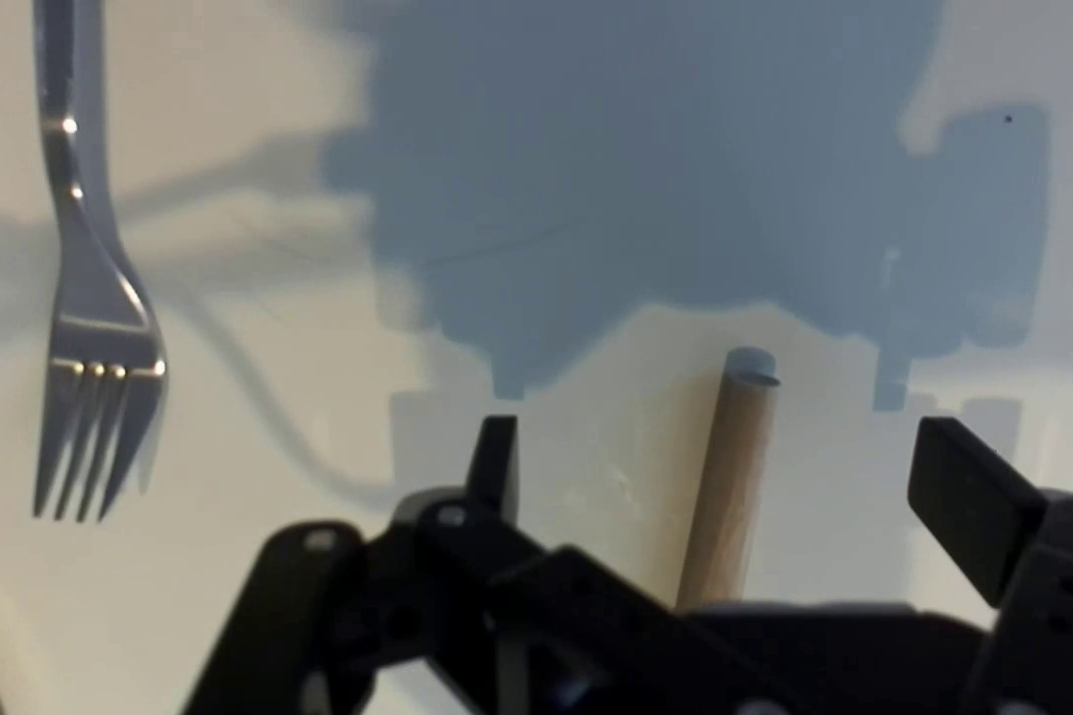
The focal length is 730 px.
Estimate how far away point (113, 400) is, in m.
0.178
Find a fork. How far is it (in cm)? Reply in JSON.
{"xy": [102, 340], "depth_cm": 17.6}
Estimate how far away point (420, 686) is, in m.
0.203
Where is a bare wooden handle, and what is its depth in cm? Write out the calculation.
Position in the image: (730, 469)
Edges: (701, 474), (763, 486)
Apparent size = √((763 - 701)² + (486 - 474)²) = 63 px
Physical size ≈ 1.5 cm
Depth = focal length × physical size / apparent size = 730 × 1.5 / 63 = 17.4 cm
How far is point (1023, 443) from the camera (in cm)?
18.2
